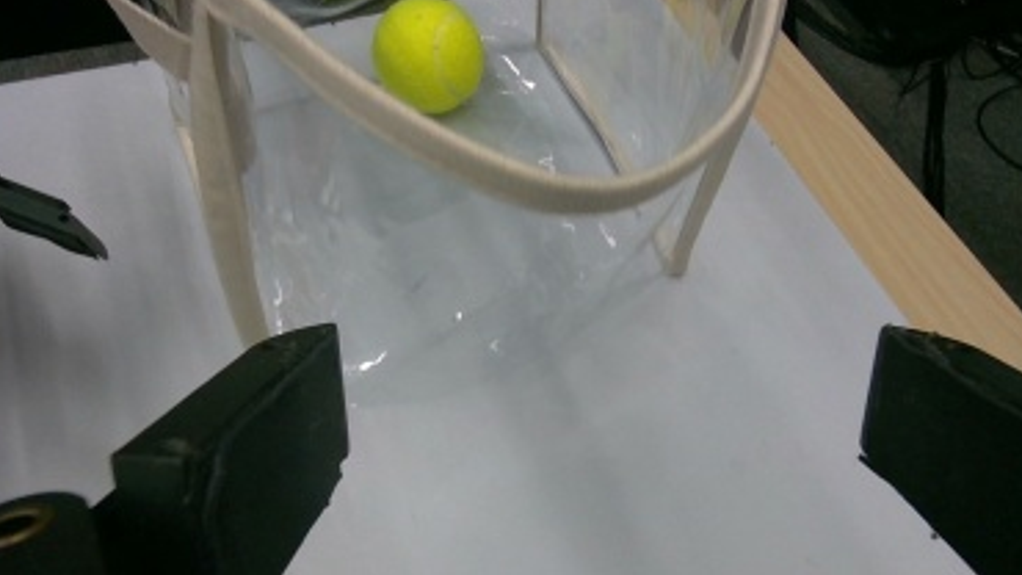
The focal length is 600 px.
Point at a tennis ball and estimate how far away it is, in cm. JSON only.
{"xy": [426, 42], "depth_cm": 33.9}
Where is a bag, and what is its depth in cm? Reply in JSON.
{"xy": [451, 230], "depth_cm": 35.1}
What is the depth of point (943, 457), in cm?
7.8
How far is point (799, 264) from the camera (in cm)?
36.6
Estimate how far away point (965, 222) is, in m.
1.274
